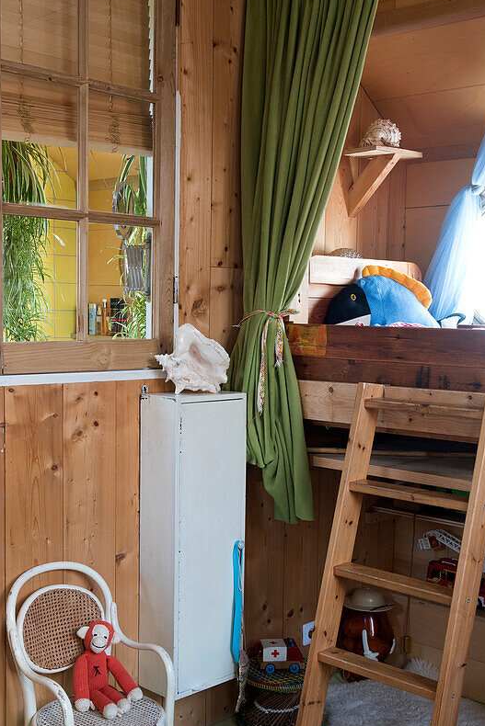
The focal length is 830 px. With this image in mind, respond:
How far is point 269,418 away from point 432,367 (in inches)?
23.7

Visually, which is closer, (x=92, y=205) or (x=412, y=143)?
(x=92, y=205)

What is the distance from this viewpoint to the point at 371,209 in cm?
372

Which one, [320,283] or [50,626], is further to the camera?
[320,283]

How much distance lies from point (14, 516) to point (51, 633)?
369 millimetres

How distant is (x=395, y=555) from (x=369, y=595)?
0.48 m

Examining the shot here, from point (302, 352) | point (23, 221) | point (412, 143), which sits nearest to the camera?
point (23, 221)

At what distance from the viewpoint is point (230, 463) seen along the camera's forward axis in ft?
8.73

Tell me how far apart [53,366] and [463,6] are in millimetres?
1860

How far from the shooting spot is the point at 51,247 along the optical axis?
245cm

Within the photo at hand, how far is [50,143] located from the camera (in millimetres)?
2444

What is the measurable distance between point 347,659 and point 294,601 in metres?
0.98

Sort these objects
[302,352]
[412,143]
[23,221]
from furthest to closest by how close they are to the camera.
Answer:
[412,143] > [302,352] > [23,221]

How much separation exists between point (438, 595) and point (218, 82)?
1809mm

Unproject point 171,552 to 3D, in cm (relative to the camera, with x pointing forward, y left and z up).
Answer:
(252, 22, -58)

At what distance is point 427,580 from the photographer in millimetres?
3480

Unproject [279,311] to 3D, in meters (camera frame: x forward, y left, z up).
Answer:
(2.82, -0.12, 0.17)

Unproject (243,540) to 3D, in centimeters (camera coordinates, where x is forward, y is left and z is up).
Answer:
(270, 0, -58)

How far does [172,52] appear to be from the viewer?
2.70 metres

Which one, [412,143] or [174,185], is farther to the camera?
[412,143]

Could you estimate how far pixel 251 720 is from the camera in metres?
2.82

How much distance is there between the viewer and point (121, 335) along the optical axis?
2.64m

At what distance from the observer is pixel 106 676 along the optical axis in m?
2.39
